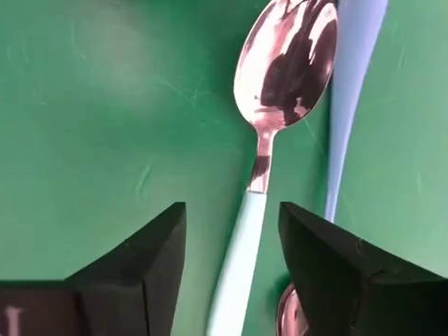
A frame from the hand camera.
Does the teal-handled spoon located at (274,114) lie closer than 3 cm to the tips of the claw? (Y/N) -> N
